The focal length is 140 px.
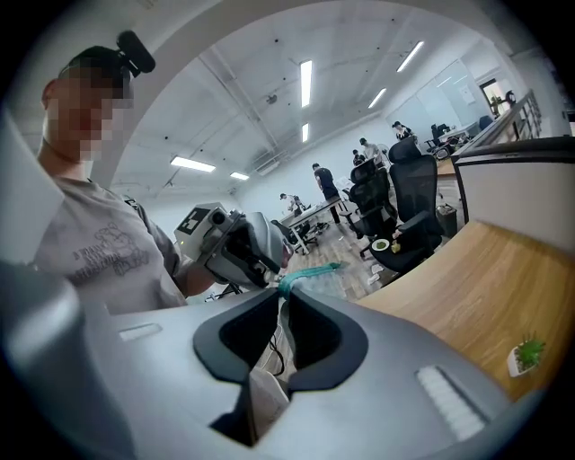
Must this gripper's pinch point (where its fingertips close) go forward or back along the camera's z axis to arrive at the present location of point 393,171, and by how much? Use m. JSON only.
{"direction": "forward", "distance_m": 0.909}

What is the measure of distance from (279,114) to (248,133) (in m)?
1.121

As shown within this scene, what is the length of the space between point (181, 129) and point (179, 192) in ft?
7.105

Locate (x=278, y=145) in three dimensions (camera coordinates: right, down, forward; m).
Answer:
(-0.351, -3.184, 5.038)

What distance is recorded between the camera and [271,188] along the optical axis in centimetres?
552.7

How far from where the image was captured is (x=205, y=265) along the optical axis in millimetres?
170

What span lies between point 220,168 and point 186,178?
1242 mm

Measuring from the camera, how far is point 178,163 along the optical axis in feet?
6.447

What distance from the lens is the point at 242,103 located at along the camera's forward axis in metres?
2.207

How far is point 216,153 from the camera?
334.1 cm

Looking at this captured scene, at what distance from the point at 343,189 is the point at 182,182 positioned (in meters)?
4.706

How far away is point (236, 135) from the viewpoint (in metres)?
3.178

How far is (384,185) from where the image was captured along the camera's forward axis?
1.260 metres

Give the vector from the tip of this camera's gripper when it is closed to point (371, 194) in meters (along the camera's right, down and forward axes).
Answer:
(0.910, -0.372, 1.183)

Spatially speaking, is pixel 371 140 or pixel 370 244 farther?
pixel 371 140

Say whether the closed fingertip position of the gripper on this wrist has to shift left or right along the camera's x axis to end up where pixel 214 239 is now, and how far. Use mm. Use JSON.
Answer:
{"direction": "left", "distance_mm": 98}

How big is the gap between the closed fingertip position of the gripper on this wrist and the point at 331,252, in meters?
2.558

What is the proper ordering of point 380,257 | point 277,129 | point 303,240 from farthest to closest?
point 277,129 → point 303,240 → point 380,257

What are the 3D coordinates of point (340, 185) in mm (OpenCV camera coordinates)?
(1536, -1124, 3674)

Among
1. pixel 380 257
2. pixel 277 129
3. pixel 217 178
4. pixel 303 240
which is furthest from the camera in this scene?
pixel 217 178

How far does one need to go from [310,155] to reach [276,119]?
81.04 inches

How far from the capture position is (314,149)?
16.366ft

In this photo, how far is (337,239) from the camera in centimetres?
283.1

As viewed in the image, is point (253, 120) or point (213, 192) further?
point (213, 192)

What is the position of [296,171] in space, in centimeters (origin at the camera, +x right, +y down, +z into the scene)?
(41.3, -216.7, 527.3)

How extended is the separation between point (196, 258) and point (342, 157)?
590.8cm
